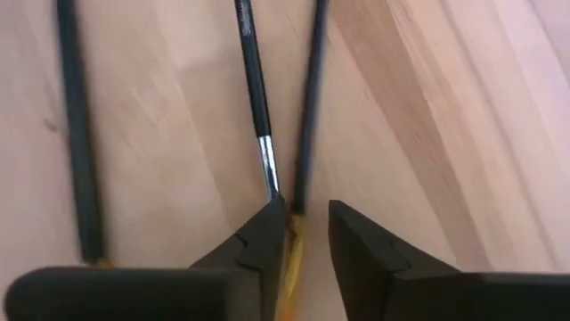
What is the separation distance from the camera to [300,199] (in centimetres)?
10.9

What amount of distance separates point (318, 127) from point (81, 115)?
87mm

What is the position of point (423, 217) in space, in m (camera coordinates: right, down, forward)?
(0.056, 0.022, 0.114)

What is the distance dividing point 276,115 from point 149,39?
0.182 feet

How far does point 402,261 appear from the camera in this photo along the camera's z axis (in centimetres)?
6.1

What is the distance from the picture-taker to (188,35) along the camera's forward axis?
0.11 m

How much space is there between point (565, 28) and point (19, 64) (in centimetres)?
21.8

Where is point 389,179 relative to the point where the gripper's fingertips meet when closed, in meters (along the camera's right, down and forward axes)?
(0.032, -0.012, 0.004)

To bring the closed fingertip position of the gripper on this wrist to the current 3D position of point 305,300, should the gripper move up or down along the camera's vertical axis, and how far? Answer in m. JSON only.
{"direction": "down", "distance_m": 0.034}

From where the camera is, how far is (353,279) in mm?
77

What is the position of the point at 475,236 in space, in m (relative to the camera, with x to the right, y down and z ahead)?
(0.078, 0.030, 0.115)

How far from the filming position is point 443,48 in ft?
0.38

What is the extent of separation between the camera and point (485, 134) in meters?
0.12

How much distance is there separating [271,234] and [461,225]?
0.09 m

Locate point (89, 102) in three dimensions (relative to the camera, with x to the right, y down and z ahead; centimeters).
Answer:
(-7.1, -2.2, 10.5)

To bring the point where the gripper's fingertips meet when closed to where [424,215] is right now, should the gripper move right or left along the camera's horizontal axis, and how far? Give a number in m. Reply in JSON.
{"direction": "right", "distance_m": 0.046}

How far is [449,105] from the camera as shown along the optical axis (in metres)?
0.12

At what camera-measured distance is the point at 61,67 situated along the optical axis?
0.10 meters

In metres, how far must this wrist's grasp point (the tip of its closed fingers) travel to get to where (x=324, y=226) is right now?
0.008

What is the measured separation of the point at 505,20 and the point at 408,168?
76 mm

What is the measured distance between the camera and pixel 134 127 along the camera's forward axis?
0.11 m

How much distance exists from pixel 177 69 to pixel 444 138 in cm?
10.8
